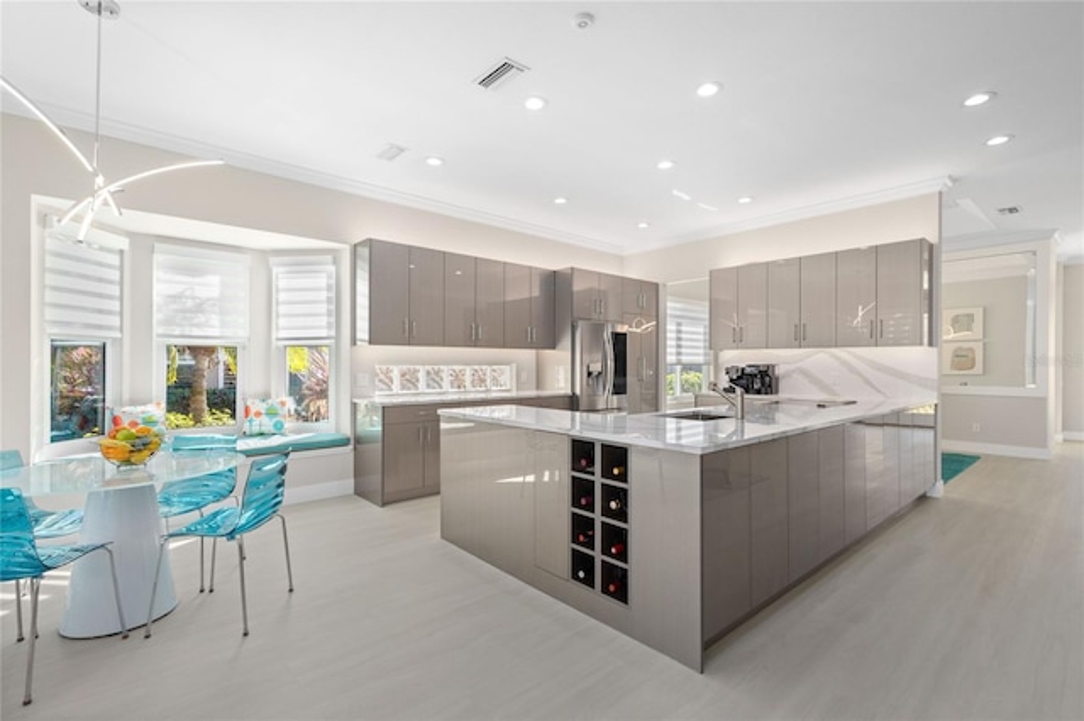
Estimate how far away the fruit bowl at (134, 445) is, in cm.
236.9
